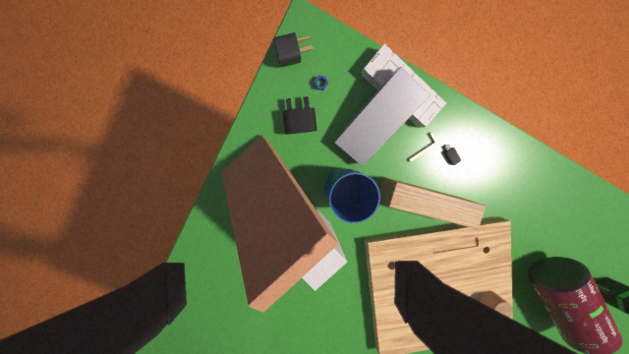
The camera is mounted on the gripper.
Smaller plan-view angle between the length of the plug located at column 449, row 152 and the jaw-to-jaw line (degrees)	57°
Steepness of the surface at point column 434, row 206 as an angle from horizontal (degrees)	0°
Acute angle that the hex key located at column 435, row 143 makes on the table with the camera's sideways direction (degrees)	34°
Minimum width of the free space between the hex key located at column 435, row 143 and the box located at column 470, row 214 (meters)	0.03 m
